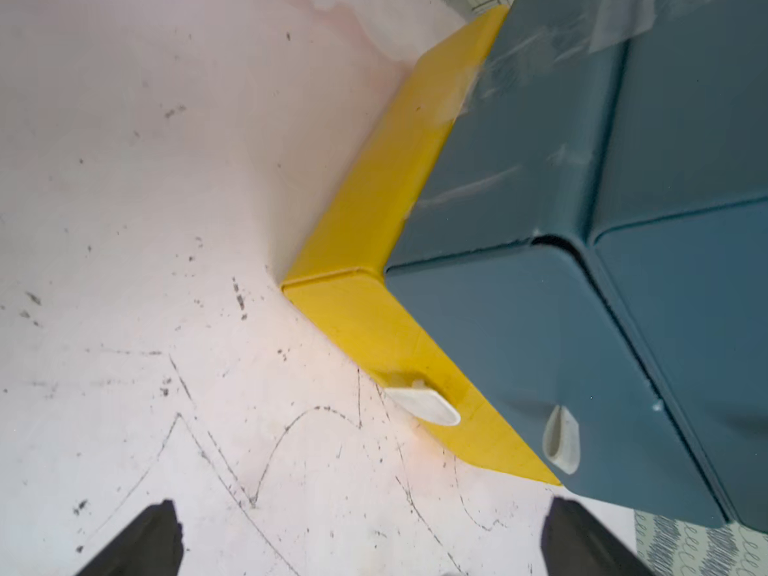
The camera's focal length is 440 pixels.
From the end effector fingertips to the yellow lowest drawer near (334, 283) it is 11 cm.
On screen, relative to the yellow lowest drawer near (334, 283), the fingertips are lower.
